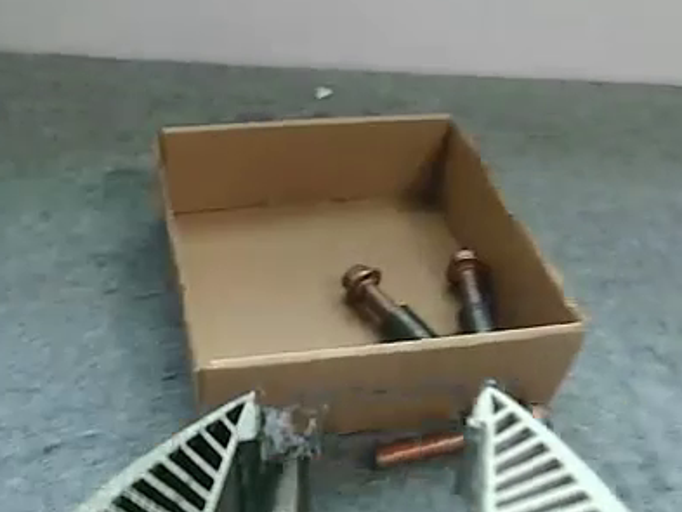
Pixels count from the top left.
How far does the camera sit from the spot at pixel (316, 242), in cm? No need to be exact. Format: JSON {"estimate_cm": 38}
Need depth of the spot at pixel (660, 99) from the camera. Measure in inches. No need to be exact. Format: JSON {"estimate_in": 20}
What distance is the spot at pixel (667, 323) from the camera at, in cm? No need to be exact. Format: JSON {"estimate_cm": 36}
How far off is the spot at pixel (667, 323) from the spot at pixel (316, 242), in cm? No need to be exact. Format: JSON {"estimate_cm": 17}
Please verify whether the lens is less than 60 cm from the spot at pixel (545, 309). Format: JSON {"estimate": true}
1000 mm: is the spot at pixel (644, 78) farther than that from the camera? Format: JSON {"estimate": false}
